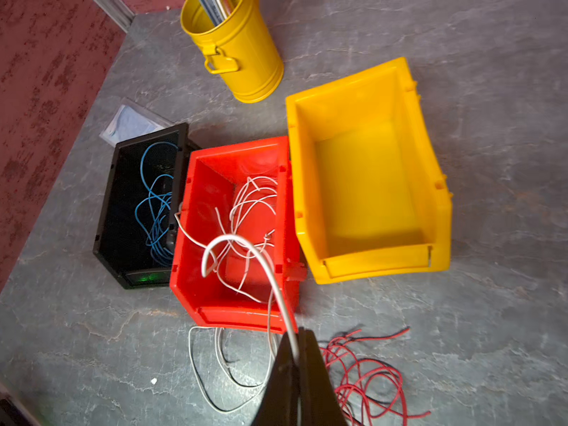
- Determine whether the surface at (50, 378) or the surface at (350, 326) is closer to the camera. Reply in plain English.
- That would be the surface at (350, 326).
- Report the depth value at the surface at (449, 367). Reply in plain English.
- Around 210 mm.
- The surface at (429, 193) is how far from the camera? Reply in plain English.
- Its depth is about 188 mm.
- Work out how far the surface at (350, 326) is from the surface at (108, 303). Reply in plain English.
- Around 356 mm, point to point.
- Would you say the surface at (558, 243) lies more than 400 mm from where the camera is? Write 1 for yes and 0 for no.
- 0
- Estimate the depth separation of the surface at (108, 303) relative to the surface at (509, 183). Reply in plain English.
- By about 149 mm.
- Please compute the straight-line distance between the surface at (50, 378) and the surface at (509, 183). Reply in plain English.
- It's about 644 mm.
